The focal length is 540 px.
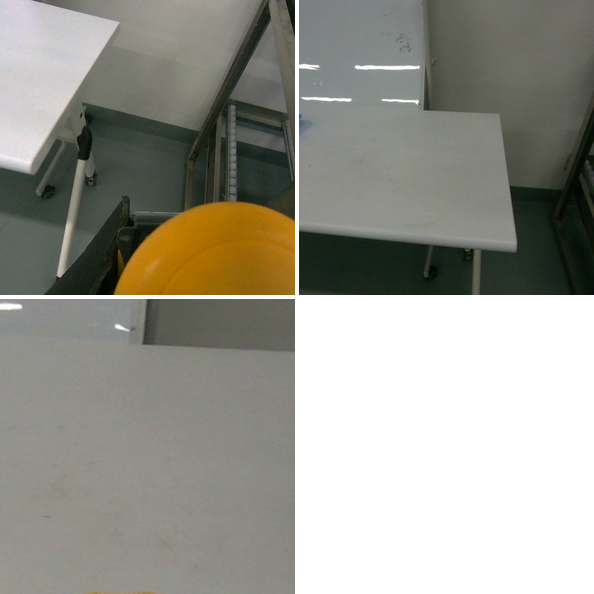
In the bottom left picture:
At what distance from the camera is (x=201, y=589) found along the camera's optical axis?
1.410 feet

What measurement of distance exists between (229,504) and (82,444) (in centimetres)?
16.0

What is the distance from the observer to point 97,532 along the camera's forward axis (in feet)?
1.52

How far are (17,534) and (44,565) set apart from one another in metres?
0.04

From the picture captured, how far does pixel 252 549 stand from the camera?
0.47 metres

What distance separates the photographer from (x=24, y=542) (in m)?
0.44

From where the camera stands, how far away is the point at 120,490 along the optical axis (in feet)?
1.68

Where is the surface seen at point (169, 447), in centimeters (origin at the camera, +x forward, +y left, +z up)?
(57.8, -2.1, -0.2)

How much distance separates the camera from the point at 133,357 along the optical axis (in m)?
0.72

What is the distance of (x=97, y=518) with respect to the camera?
18.83 inches

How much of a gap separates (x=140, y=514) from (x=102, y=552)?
6.1 cm

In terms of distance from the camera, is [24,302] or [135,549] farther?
[24,302]

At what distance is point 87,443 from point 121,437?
1.49 inches

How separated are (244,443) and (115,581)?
24.4cm

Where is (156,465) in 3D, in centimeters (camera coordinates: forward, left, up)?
(55.0, -0.7, -2.0)

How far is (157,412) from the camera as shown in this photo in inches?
24.75

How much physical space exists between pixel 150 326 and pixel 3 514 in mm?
412

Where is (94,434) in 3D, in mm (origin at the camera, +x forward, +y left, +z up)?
(578, 57, 12)

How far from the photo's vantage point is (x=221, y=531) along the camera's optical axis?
487mm
